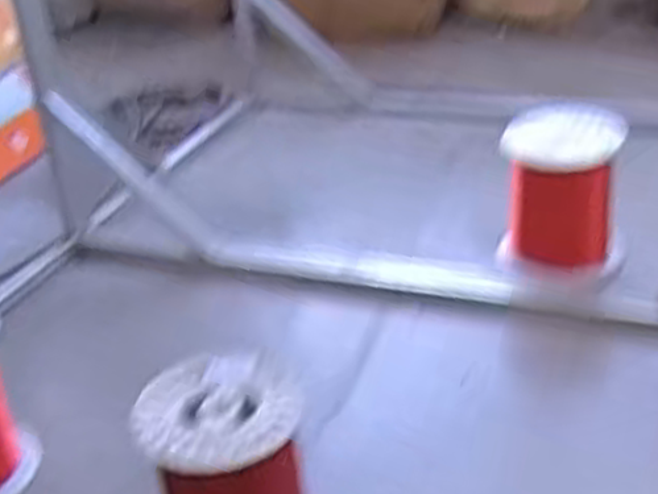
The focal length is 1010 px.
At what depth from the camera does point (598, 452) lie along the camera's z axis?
1.371 m

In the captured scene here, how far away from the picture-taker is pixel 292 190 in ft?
6.951

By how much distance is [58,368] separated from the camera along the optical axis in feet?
5.514

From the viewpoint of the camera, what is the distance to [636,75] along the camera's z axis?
8.883 feet

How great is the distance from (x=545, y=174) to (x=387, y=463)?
0.567m

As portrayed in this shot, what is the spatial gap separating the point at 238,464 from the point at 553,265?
0.775 m

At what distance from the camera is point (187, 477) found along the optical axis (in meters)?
1.122

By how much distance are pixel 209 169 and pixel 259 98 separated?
37.3 centimetres

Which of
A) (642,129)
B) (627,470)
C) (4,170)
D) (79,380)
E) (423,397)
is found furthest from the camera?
(642,129)

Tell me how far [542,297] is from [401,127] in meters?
0.856

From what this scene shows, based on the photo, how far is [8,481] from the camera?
1369mm

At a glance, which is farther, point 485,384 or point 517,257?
point 517,257

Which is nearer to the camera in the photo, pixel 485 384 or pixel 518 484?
pixel 518 484

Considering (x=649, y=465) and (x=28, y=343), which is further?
(x=28, y=343)

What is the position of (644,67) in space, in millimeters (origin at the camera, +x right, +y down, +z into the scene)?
(814, -465, 2689)

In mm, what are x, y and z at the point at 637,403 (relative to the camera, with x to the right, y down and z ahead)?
(418, 213, 1402)

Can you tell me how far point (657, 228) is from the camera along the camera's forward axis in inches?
110.27

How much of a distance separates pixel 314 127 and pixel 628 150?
0.906 m

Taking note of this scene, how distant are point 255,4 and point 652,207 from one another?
3.939ft

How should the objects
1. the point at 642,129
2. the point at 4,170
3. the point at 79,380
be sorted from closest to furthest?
the point at 79,380 → the point at 4,170 → the point at 642,129

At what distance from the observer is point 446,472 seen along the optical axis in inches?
53.27

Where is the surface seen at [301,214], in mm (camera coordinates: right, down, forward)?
(-57, -66, 2027)

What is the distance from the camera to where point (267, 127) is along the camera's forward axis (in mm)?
2420
